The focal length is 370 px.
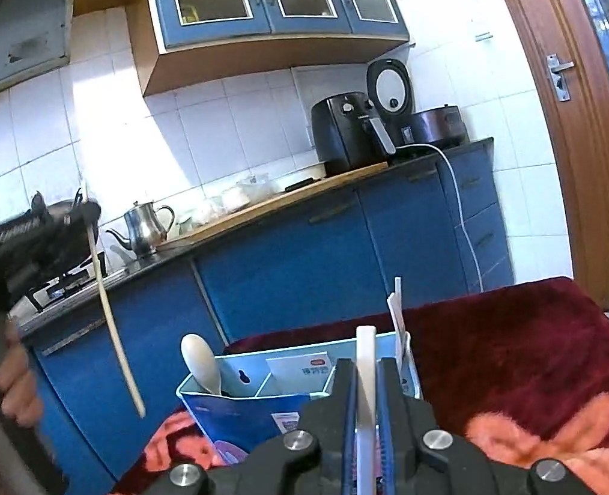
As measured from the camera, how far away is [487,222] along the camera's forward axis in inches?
52.00

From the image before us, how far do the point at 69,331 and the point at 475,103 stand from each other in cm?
154.3

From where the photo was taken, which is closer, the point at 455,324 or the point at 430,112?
the point at 455,324

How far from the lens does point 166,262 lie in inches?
26.13

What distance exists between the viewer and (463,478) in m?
0.057

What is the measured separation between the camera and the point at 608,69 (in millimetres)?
816

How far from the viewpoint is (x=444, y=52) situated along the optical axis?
1.328m

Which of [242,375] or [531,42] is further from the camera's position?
[531,42]

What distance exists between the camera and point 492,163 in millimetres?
1360

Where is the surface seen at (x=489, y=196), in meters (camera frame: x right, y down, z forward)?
(0.730, -0.215, 1.335)

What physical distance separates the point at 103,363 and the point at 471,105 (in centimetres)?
152.2

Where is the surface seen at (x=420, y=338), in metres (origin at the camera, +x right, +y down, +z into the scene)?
(0.147, 0.116, 0.445)

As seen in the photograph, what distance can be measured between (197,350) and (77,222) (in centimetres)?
15.1

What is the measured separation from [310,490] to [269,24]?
124.4cm

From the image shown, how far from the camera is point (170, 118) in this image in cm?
118.0

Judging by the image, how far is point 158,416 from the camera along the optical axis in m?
0.651

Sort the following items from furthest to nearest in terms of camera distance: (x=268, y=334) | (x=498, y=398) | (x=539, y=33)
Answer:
1. (x=539, y=33)
2. (x=268, y=334)
3. (x=498, y=398)

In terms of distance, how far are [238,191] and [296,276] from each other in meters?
0.381

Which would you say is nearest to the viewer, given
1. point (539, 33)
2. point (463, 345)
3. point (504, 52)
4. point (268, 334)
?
point (463, 345)

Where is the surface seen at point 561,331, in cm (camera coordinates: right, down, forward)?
(27.6, 8.9, 32.0)

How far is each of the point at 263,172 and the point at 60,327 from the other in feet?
3.131

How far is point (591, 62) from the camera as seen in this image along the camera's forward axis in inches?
33.59

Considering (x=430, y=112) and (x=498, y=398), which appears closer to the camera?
(x=498, y=398)
